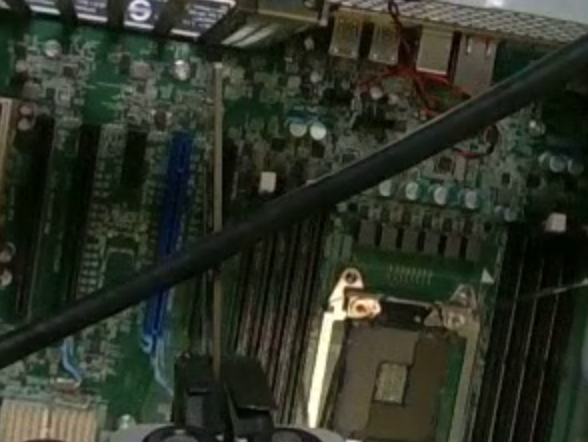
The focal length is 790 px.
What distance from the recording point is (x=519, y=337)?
1.327ft

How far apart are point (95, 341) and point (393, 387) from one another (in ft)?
0.468

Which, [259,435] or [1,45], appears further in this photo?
[1,45]

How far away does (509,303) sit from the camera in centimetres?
40.1

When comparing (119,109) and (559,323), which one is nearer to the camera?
(119,109)

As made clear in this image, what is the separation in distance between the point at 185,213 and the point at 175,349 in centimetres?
6.3

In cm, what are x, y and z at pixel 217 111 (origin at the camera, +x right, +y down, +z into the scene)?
(-3.5, -4.9, 35.1)

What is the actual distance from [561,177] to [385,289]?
10.1 cm

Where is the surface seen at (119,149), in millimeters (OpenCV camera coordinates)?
(-79, -32, 350)

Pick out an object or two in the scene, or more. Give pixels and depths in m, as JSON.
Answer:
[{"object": "motherboard", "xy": [121, 219], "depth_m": 0.354}, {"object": "socket", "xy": [399, 367], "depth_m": 0.392}]

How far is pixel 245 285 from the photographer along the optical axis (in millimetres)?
369

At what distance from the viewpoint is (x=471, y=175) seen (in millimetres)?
390

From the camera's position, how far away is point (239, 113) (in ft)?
1.184

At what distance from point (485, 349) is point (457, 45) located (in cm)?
14.7

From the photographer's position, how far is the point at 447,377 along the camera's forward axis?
399mm

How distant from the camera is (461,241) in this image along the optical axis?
0.388m

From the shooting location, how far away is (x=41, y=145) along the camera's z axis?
337 mm

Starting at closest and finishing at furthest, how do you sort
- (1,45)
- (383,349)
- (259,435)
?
(259,435) < (1,45) < (383,349)
